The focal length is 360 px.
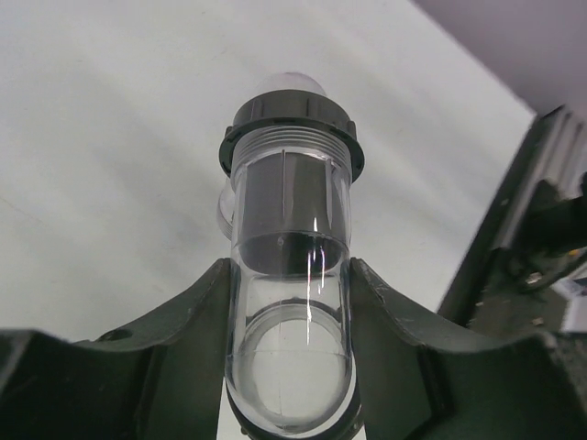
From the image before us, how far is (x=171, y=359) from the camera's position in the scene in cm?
7.5

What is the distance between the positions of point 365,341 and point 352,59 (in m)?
0.49

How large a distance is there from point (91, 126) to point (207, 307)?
1.059 ft

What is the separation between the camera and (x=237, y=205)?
145 millimetres

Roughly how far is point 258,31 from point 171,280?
35.0cm

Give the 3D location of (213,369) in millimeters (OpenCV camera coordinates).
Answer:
(-27, 46, 111)

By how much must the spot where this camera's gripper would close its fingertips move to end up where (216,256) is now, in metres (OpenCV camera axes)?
(-0.077, 0.013, 0.190)

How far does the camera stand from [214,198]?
36.1cm

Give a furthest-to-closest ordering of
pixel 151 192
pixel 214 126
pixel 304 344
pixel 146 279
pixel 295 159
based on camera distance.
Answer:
pixel 214 126 → pixel 151 192 → pixel 146 279 → pixel 295 159 → pixel 304 344

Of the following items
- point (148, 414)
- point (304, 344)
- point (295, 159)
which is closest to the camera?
point (148, 414)

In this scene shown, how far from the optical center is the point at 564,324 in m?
0.45

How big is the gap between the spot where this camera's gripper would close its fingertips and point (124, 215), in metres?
0.24

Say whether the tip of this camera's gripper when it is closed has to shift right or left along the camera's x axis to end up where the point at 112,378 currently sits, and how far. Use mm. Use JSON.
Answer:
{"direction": "left", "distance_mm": 25}

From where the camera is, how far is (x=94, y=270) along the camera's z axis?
0.30 m

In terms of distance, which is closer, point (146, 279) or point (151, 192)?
point (146, 279)

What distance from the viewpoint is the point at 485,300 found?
42.7 cm

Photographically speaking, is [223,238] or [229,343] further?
[223,238]

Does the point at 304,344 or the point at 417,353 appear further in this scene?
the point at 304,344

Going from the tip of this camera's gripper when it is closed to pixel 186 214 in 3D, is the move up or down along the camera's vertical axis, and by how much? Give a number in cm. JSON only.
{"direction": "up", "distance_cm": 2.6}

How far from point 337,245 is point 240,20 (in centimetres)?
44.8

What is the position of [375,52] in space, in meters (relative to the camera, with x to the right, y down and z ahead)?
(0.114, -0.260, 0.541)

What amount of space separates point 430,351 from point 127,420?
54 millimetres

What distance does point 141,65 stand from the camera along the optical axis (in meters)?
0.39

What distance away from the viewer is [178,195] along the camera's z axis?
34.9 cm

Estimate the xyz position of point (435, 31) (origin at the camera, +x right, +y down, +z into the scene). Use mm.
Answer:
(237, -338, 625)

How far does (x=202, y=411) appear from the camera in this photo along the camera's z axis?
0.10m

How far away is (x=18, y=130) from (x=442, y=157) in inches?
19.40
